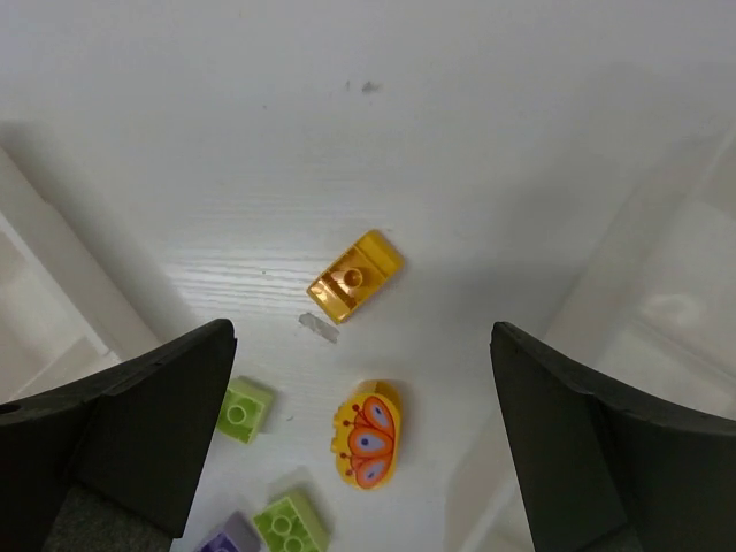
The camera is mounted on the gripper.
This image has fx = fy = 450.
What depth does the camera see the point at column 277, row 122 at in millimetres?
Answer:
Around 312 millimetres
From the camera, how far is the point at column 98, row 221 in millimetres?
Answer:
Around 324 millimetres
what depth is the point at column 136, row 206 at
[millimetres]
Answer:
Around 322 millimetres
